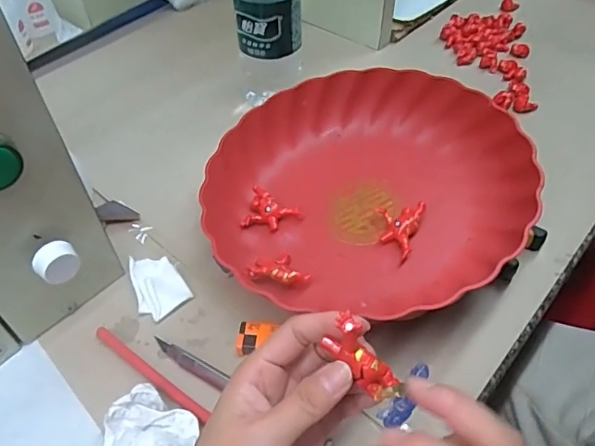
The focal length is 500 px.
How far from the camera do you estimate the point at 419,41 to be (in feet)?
2.021

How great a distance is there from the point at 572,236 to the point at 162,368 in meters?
0.332

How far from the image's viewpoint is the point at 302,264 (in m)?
0.389

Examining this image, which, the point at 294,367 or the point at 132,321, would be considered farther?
the point at 132,321

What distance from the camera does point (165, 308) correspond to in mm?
364

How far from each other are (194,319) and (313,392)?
0.148m

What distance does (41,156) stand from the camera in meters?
0.286

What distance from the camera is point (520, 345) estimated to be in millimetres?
346

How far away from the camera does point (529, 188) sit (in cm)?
34.6

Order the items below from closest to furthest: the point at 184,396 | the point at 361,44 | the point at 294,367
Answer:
the point at 294,367
the point at 184,396
the point at 361,44

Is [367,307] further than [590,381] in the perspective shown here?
No

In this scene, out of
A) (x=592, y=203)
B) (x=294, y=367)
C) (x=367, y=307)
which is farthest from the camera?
(x=592, y=203)

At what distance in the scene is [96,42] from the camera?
2.010 ft

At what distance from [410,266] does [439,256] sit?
23 millimetres

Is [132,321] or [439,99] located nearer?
[132,321]

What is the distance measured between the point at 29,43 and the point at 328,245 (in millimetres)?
477

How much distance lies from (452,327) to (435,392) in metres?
0.159

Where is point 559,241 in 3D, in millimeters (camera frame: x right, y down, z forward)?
(211, 15, 402)

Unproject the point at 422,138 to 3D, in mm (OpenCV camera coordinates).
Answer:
(111, -75, 445)

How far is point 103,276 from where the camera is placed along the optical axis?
0.375 m

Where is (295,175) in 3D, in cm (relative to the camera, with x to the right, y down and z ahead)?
(-0.2, -4.1, 44.1)

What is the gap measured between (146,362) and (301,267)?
0.130 metres

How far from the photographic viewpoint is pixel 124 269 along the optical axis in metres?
0.387
